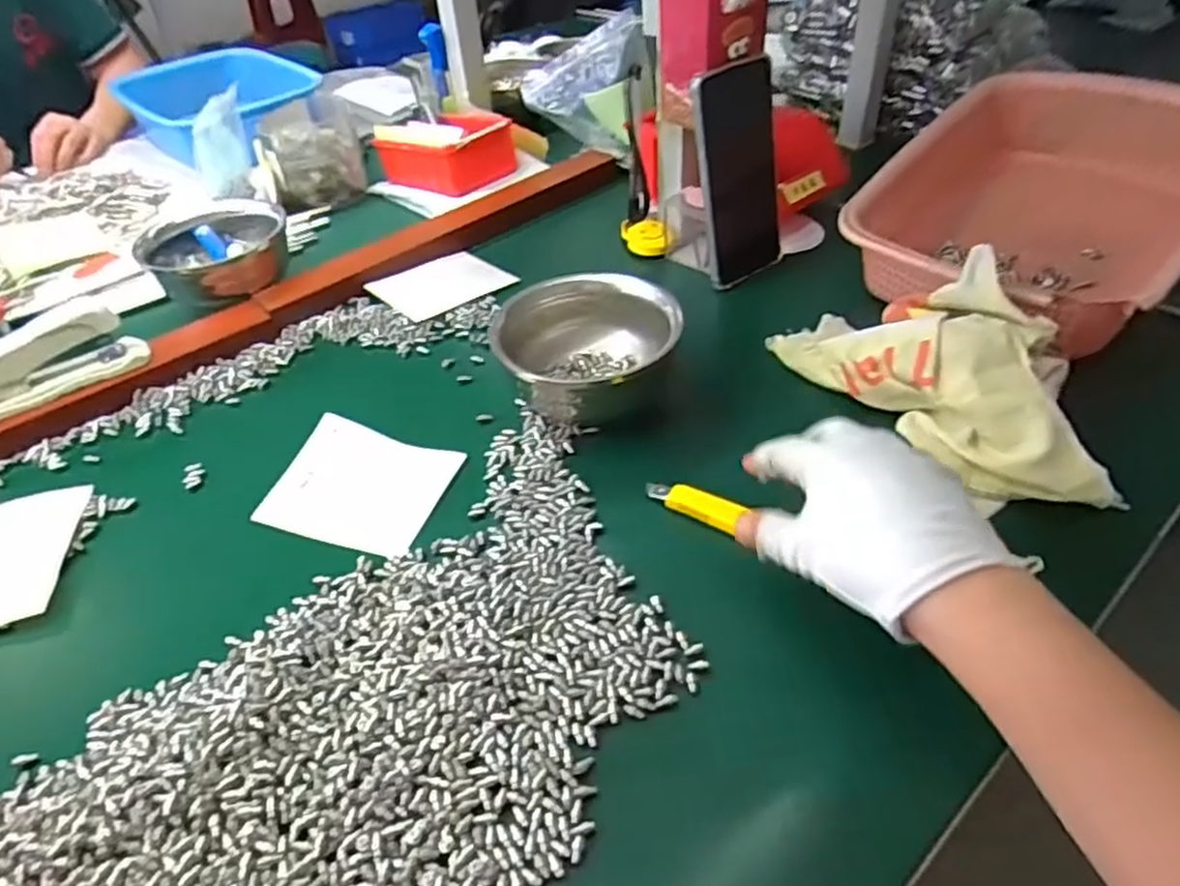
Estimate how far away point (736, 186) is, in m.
0.575
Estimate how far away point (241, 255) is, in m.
0.620
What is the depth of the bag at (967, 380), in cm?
45.8
